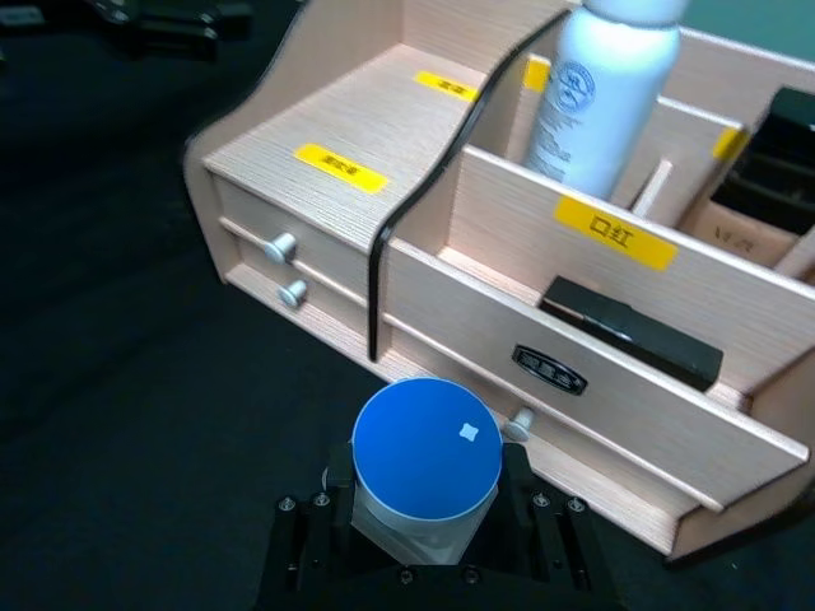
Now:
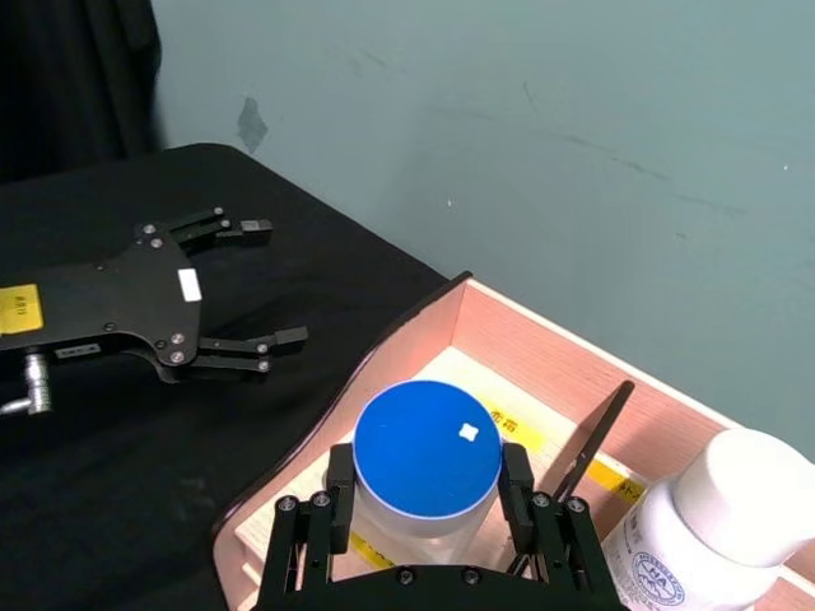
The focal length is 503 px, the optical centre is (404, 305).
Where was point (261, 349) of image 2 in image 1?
[206, 19]
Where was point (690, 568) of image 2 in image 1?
[597, 48]
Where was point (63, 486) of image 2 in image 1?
[50, 213]
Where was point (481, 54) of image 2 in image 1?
out of view
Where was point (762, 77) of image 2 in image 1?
out of view
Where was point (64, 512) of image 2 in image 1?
[56, 230]
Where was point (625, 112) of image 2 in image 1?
out of view
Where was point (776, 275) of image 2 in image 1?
out of view
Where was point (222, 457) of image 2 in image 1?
hidden
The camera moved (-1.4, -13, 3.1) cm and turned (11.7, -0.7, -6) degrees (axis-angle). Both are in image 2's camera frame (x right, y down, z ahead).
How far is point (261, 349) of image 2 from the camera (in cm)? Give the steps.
Same point in image 1: (206, 19)
Lens distortion: small
Without the rotation = (206, 19) rotated by (-11.7, 0.7, 6) degrees = (253, 127)
Disparity in y = 127 - 349 = -222 px
Pixels from centre = 127 - 305 = -178 px
Depth = (focal length * move down - pixels from centre * move ahead) / disparity = (503 * (-13) - (-178) * 3.1) / (-222) = (-6539 - (-551.8)) / (-222) = -5987.2 / (-222) = 27.0 cm
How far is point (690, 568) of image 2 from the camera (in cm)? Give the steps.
Same point in image 1: (597, 48)
Lens distortion: small
Without the rotation = (597, 48) rotated by (-11.7, 0.7, 6) degrees = (609, 185)
Disparity in y = 185 - 568 = -383 px
Pixels from centre = 185 - 305 = -120 px
Depth = (focal length * move down - pixels from centre * move ahead) / disparity = (503 * (-13) - (-120) * 3.1) / (-383) = (-6539 - (-372)) / (-383) = -6167 / (-383) = 16.1 cm
